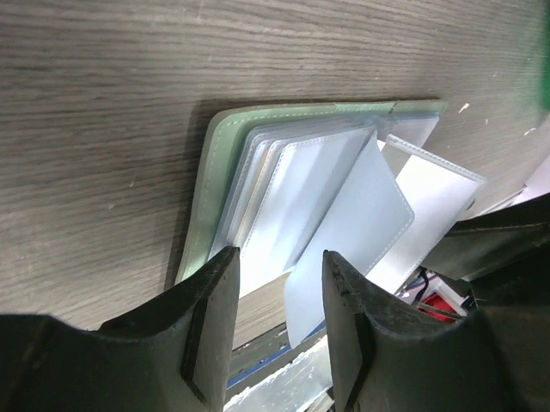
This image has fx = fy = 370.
Along the approach vector, what's the offset from the TCP to the green cover at pixel x=233, y=122? 0.013 m
hand lined up w/ the green cover at pixel x=233, y=122 to within 0.03 m? True or false? false
